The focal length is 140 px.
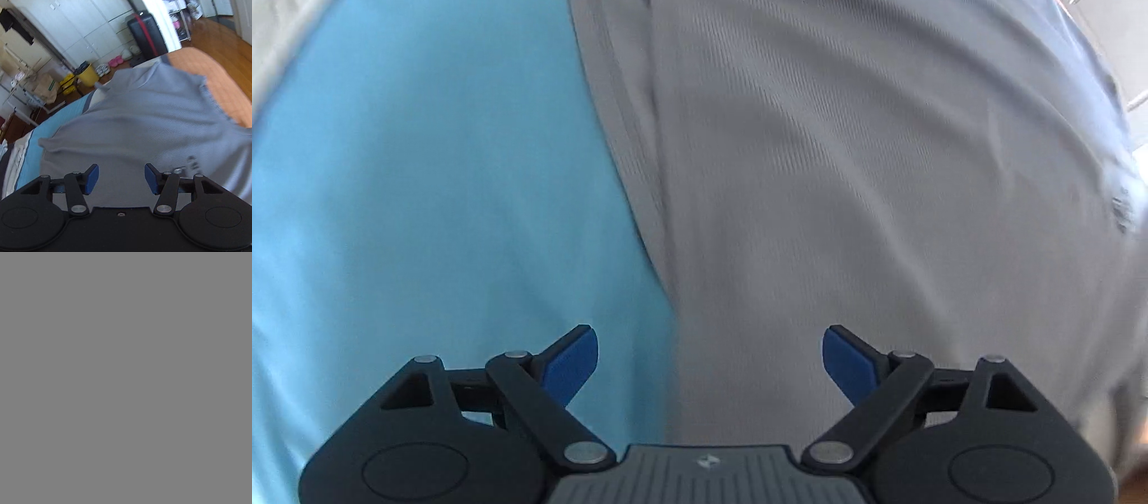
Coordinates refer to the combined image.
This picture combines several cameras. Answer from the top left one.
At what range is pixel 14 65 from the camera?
5.120ft

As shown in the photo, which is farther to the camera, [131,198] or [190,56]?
[190,56]

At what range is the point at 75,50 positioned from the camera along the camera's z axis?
1.58 m

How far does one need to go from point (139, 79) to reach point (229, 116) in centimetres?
29.5

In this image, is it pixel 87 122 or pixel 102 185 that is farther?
pixel 87 122

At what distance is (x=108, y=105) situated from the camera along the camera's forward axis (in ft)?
1.44

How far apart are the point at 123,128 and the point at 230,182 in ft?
0.89

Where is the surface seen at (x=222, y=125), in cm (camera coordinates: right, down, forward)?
(20.7, -0.4, 26.1)

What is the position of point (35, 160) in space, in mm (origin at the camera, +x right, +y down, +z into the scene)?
(-433, 159, 579)

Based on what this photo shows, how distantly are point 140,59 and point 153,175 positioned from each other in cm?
156.3

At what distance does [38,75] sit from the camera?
1782 mm

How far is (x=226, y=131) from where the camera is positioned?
0.25 m

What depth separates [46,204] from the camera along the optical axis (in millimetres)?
52

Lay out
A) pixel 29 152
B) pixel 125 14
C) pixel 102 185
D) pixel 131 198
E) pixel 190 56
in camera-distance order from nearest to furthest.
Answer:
pixel 131 198, pixel 102 185, pixel 190 56, pixel 29 152, pixel 125 14

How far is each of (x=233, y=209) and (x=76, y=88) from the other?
1695 mm

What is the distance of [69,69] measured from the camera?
5.397ft

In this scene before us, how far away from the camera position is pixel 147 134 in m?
0.32
